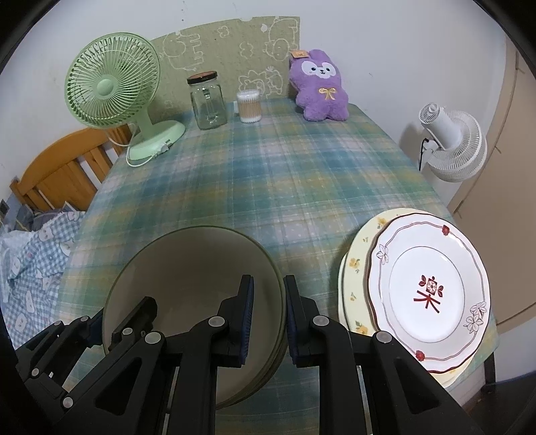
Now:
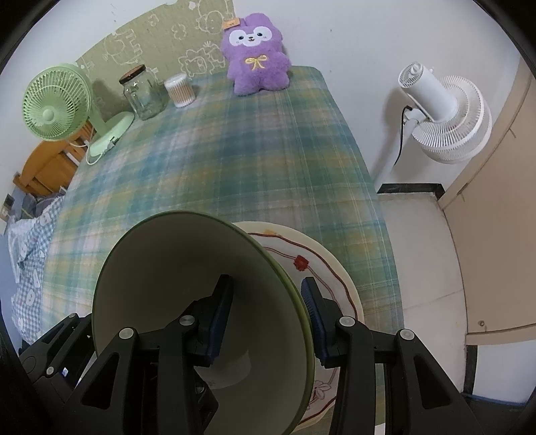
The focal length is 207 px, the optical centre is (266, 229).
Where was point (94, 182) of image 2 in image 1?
[149, 183]
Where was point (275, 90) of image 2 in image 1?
[340, 120]
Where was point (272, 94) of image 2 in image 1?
[339, 123]
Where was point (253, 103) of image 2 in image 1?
[328, 128]
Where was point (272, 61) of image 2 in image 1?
[339, 95]
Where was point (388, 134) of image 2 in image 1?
hidden
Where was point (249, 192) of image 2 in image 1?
[368, 196]
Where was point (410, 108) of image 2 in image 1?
[427, 140]
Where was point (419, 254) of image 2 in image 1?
hidden
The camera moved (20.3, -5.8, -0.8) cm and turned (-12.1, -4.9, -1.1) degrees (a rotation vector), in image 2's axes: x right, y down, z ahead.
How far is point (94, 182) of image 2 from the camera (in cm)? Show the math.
Match in image 1: (149, 183)
Lens distortion: too large to triangulate
Depth ≈ 34.5 cm
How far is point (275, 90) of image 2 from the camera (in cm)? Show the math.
Match in image 1: (340, 120)
Lens distortion: too large to triangulate
Depth ≈ 36.3 cm
